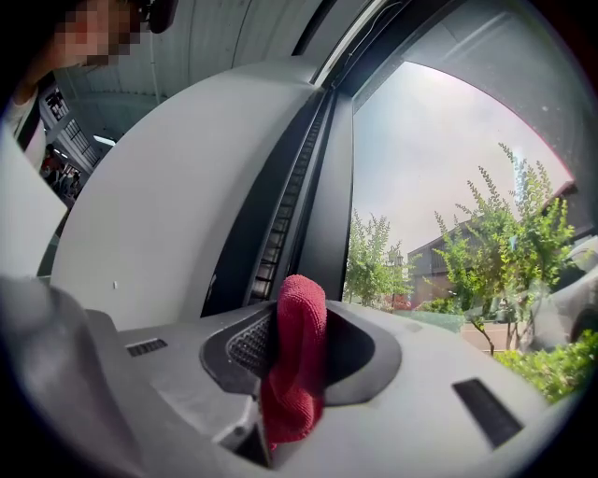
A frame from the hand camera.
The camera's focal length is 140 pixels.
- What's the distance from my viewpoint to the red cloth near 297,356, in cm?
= 7.5
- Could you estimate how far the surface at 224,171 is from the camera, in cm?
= 16.0
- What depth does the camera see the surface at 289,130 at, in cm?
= 22.8
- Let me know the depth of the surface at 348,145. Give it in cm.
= 22.2
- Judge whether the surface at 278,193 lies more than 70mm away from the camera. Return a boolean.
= True
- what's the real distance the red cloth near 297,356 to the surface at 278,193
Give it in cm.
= 13.6
